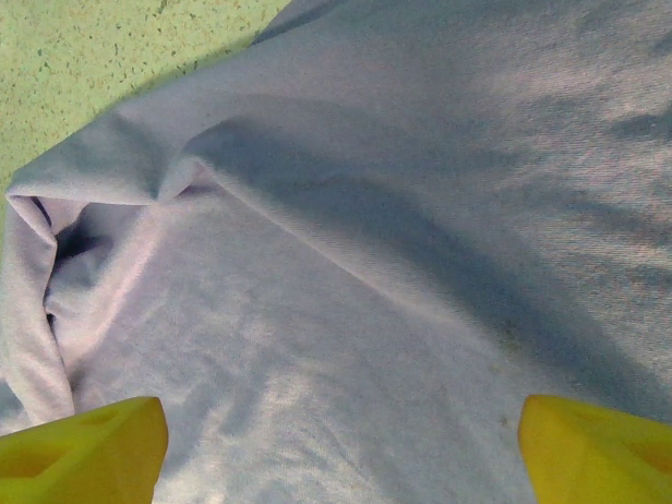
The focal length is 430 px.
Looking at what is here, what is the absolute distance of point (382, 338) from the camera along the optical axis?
6.09 inches

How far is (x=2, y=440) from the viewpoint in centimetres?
7.1

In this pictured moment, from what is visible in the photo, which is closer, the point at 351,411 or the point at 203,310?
the point at 351,411

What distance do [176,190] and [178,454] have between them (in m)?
0.142

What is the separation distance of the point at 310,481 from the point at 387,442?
0.046 meters

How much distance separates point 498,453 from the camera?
138 millimetres

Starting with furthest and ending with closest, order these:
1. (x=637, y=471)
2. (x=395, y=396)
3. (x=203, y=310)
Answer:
1. (x=203, y=310)
2. (x=395, y=396)
3. (x=637, y=471)

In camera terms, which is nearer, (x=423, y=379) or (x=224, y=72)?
(x=423, y=379)

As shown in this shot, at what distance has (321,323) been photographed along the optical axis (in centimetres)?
16.8

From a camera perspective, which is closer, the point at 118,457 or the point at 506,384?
the point at 118,457

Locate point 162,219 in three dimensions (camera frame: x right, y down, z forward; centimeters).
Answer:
(-8.5, -1.6, 20.9)

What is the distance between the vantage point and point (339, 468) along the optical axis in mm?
172

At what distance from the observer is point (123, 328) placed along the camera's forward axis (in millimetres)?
238

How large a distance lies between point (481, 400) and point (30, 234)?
0.714 feet

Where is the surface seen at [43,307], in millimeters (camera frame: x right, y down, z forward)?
(-160, 30, 231)

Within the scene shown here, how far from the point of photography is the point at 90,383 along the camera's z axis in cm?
26.3

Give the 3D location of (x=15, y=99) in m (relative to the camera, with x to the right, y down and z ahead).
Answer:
(-0.202, -0.096, 0.268)

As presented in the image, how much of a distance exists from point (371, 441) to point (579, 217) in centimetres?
10.8

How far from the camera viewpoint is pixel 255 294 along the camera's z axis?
0.602 ft

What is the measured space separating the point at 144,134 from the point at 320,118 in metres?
0.092

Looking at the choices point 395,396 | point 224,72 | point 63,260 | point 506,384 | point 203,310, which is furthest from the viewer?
point 63,260

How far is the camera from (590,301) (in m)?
0.119
